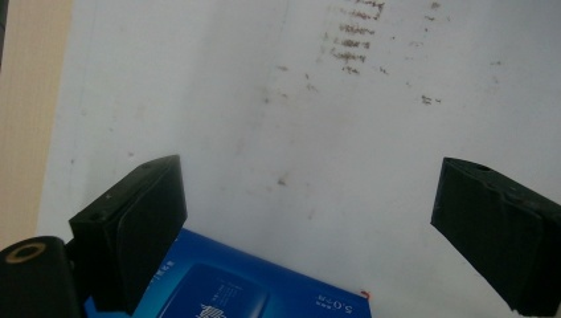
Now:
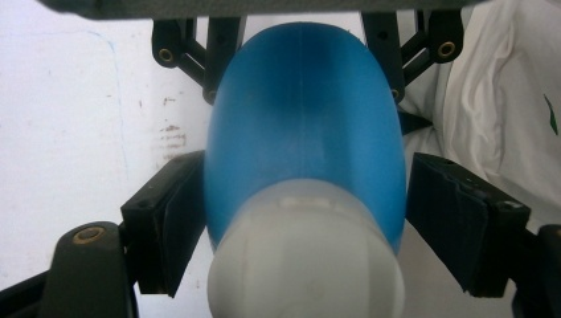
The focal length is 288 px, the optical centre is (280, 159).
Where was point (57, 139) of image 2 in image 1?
out of view
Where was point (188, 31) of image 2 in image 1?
moved
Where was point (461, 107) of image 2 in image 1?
out of view
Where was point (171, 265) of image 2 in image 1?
on the gripper
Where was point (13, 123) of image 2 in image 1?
out of view
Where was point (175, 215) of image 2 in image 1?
on the gripper
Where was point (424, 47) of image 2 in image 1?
moved
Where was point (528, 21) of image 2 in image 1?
out of view
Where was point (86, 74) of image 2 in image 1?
out of view
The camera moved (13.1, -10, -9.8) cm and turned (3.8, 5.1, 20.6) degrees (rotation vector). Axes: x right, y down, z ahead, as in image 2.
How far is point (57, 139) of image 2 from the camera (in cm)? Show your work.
Same point in image 1: out of view, so can't triangulate
Depth by eye ≈ 35.0 cm
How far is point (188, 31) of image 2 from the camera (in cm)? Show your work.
Same point in image 1: it moved, so can't triangulate
Depth by eye ≈ 8.6 cm
